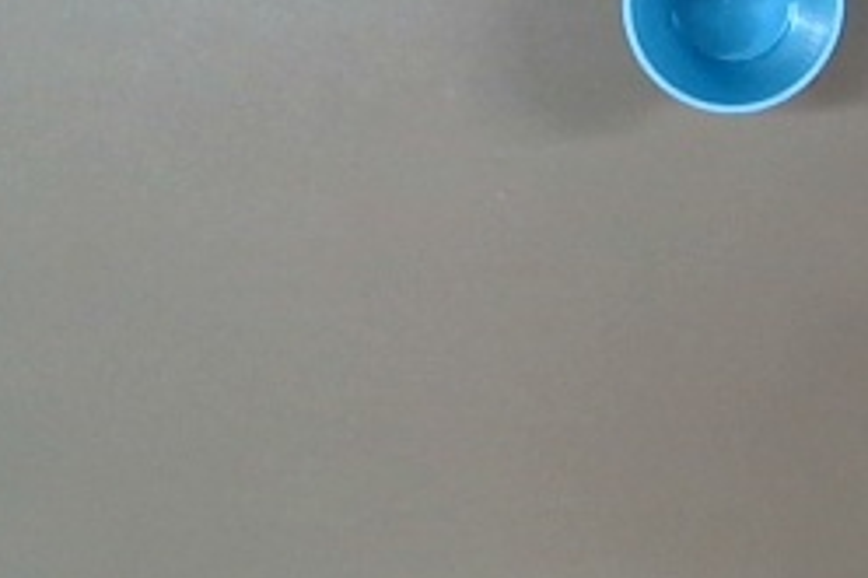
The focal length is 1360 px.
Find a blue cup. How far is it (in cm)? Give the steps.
Location: (736, 1)
Endpoints: (624, 3), (841, 3)
Apparent size = 841 - 624 = 217 px
Actual size ≈ 9.2 cm
Distance = focal length * actual size / apparent size = 1360 * 9.2 / 217 = 57.7 cm
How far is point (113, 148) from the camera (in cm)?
63.6
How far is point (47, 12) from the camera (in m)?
0.629
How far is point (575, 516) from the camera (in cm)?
65.0
